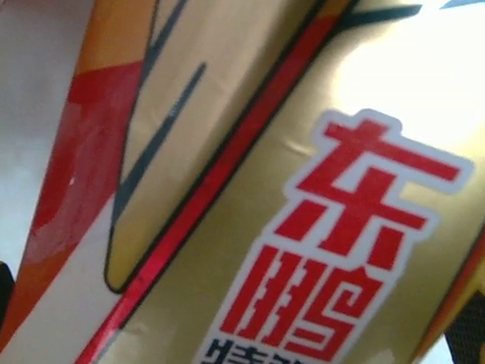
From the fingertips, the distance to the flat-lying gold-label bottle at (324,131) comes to 0.054 m.
